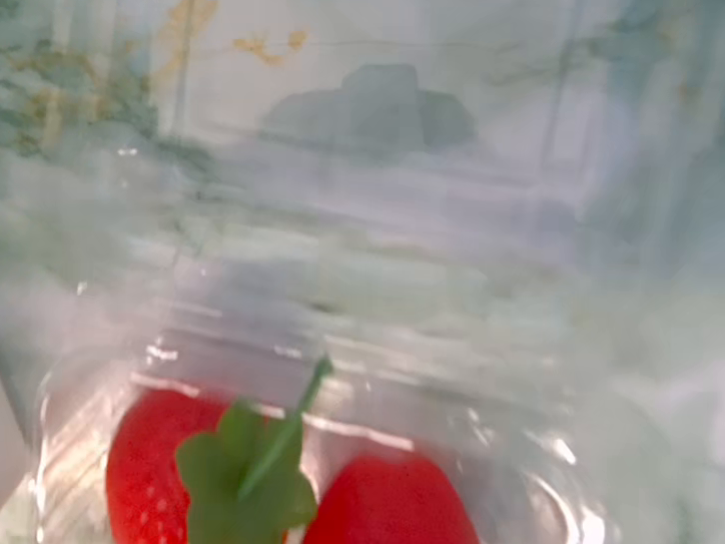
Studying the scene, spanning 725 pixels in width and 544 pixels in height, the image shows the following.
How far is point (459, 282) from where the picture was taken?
13.7 cm

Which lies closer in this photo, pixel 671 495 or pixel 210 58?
pixel 210 58

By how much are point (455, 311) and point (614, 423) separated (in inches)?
1.45

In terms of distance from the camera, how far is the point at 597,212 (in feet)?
0.437

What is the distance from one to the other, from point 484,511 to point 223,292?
0.070 m

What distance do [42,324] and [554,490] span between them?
11.3cm

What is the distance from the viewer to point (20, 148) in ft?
0.422

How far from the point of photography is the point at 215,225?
0.438 ft

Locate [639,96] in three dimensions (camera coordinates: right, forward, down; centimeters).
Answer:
(4.5, 12.8, -2.8)

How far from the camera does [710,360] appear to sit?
0.141 metres

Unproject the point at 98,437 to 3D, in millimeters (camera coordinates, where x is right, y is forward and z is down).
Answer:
(-61, 146, 36)

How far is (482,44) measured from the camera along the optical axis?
0.125m

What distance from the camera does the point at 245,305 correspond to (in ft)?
0.453

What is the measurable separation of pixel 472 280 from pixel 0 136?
0.099m

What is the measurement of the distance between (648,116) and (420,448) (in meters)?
0.071

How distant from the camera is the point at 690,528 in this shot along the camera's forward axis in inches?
5.92

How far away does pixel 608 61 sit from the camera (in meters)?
0.126

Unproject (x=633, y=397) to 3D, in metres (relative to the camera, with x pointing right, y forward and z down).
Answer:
(0.049, 0.143, 0.022)

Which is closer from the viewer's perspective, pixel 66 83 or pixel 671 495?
pixel 66 83

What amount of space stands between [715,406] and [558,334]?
0.101 feet
